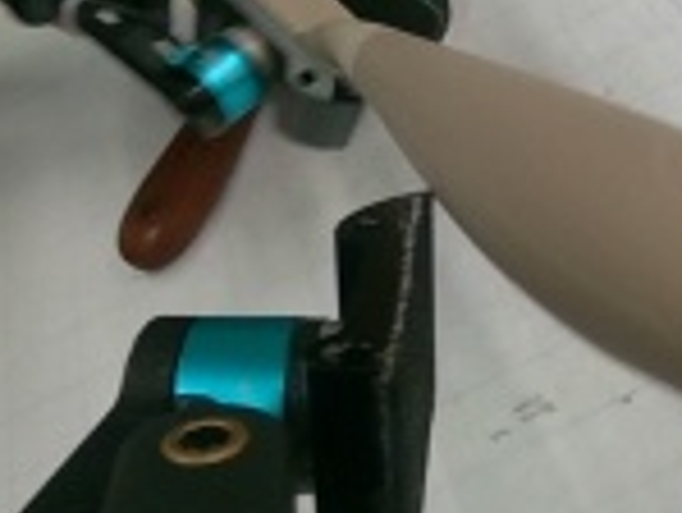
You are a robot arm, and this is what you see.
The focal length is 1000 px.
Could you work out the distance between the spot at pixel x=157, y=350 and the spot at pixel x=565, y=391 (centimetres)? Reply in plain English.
It's about 15.2 cm.
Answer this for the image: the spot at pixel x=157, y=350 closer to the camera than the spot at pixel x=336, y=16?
Yep.
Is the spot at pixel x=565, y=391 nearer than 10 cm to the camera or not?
Nope.
